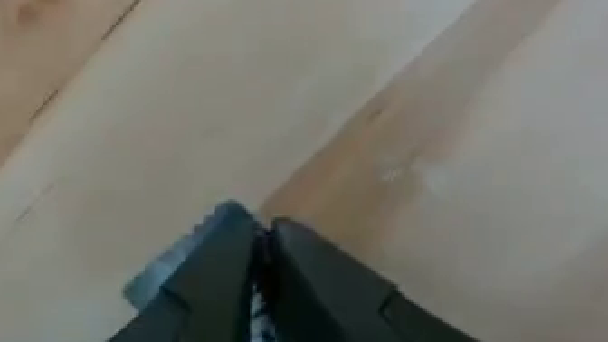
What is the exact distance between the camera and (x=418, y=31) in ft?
0.37

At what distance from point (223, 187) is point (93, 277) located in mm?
34

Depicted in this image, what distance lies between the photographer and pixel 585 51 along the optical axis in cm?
11.4

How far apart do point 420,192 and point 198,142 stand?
0.04 meters

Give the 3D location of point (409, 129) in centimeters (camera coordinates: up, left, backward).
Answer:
(0.8, -1.9, -11.6)

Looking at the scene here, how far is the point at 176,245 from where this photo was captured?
119 millimetres

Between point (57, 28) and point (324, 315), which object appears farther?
point (57, 28)

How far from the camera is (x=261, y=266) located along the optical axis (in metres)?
0.09

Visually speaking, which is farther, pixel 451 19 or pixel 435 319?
pixel 451 19

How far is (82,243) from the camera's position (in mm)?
119

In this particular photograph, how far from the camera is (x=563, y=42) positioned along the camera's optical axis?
0.11 metres

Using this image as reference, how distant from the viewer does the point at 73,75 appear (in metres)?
0.12

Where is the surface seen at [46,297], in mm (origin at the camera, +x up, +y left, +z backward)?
(-28, 56, -121)

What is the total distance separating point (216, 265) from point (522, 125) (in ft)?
0.21

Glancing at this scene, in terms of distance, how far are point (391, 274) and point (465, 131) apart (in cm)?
3.1

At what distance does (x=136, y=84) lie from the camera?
0.377 feet

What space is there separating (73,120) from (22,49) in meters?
0.02

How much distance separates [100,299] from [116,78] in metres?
0.05

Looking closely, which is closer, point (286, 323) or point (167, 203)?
point (286, 323)

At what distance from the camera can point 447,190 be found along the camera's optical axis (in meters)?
0.12

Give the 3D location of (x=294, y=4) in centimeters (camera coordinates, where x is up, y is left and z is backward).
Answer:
(3.2, 0.2, -11.3)
